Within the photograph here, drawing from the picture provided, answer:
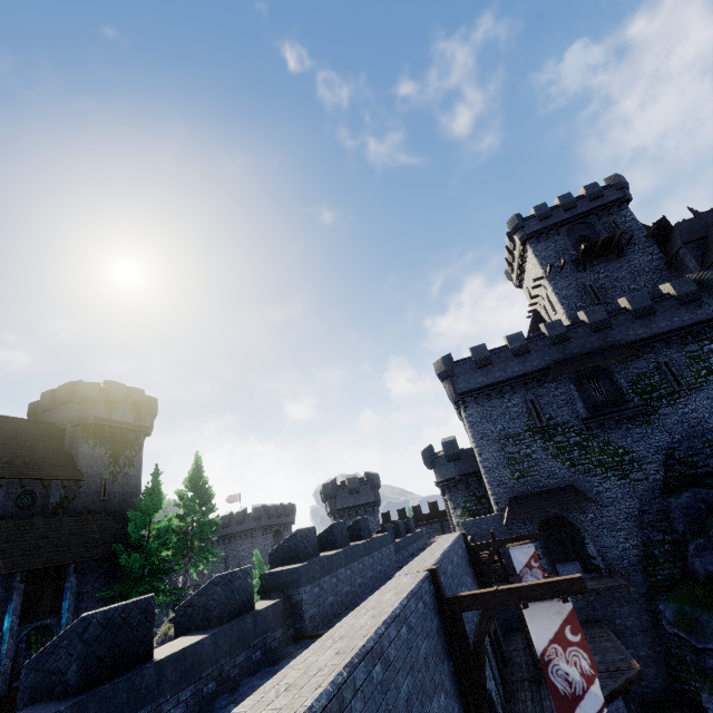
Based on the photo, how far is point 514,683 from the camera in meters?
17.3

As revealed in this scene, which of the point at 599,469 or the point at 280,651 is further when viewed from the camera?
the point at 599,469

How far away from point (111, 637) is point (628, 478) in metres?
29.4

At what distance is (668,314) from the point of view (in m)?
26.3

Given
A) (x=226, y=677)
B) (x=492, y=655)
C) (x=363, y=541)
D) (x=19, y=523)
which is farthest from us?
(x=19, y=523)

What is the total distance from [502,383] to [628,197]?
2488cm

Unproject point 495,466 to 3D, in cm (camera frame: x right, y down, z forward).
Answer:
(1064, 842, 2734)

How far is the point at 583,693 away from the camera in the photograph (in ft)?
25.1

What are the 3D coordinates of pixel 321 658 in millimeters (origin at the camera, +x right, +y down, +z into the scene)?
(-440, 3795, 4473)

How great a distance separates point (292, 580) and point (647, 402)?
1077 inches

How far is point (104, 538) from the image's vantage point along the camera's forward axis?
86.9 feet

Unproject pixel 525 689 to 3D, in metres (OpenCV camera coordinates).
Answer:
(7.87, 15.51, 16.62)

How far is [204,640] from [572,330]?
3028 cm

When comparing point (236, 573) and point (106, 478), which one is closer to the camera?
point (236, 573)

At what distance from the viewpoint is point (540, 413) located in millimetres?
27328

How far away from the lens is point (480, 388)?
96.1 feet

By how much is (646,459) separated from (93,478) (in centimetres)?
4221

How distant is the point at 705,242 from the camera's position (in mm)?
29812

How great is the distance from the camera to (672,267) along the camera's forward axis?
32.8 metres

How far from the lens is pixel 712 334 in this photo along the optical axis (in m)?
25.3

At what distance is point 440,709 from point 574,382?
87.4 feet

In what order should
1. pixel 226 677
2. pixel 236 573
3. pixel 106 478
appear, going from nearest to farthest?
pixel 226 677, pixel 236 573, pixel 106 478

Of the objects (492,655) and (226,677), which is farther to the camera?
(492,655)
